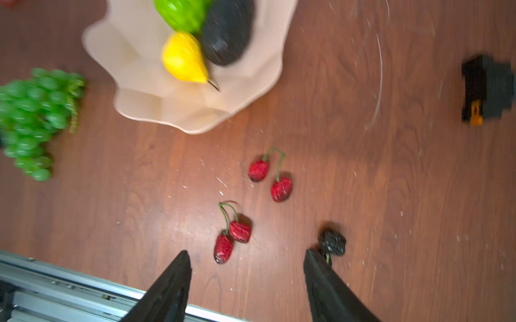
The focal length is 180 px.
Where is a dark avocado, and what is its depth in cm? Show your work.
Pixel: (228, 24)
Opposite edges: (203, 27), (250, 35)
Span in the image = sqrt((250 - 203)^2 + (35 - 27)^2) = 48 px
Real span: about 5.7 cm
Depth = focal length * real span / span in the image = 180 * 5.7 / 48 = 21.4 cm
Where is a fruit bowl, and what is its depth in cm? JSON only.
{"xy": [124, 40], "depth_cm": 24.4}
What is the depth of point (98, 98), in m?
0.30
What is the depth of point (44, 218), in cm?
30.8
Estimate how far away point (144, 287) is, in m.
0.28
